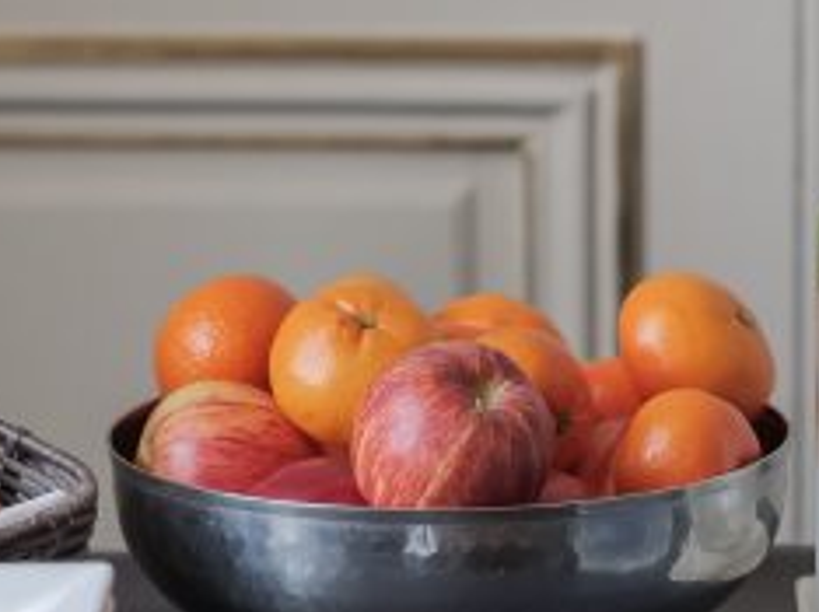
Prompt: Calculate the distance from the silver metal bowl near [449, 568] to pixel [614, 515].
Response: Approximately 6.4 cm.

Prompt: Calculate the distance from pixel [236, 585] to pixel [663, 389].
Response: Approximately 20.2 cm.

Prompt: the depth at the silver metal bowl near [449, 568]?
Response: 198.4 cm.

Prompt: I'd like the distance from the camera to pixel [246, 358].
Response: The depth is 213.7 cm.

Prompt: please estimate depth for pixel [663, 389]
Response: 211.9 cm, roughly.

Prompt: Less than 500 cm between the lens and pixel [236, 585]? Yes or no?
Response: yes

